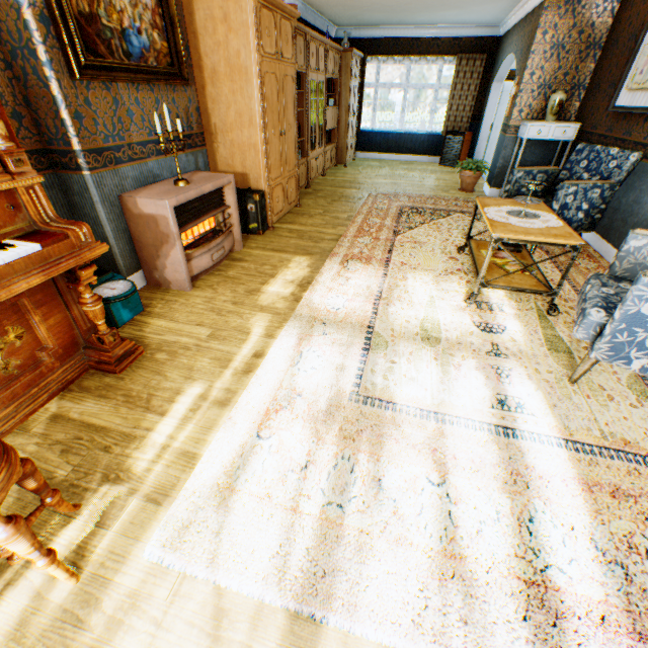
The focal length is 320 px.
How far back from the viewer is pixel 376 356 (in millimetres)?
2482

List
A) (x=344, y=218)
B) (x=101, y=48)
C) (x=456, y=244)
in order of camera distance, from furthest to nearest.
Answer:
1. (x=344, y=218)
2. (x=456, y=244)
3. (x=101, y=48)

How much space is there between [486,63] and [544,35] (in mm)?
4091

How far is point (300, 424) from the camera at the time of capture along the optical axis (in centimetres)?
197

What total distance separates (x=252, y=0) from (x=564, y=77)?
5359mm

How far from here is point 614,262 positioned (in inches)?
96.3

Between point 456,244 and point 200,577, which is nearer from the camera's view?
point 200,577

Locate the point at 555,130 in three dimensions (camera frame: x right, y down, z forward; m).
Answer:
(3.94, -3.31, 5.52)

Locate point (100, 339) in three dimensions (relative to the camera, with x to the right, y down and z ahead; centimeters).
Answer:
(-156, 11, 227)

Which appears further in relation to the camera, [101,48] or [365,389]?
[101,48]

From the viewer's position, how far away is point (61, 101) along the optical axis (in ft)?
7.72

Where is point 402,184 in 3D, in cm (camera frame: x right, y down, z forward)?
(183, -325, 755)

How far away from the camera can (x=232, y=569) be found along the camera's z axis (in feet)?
4.43

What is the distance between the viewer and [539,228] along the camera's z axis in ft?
9.37

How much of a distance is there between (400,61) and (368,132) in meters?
1.90

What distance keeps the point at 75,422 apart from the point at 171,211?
6.02 feet

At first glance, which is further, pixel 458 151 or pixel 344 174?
pixel 458 151

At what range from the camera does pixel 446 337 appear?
2.71m

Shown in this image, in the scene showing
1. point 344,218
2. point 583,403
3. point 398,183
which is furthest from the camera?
point 398,183

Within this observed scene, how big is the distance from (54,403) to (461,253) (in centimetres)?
425

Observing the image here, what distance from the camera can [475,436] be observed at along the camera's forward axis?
6.29ft

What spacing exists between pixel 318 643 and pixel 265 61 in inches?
203

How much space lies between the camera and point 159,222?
2934mm
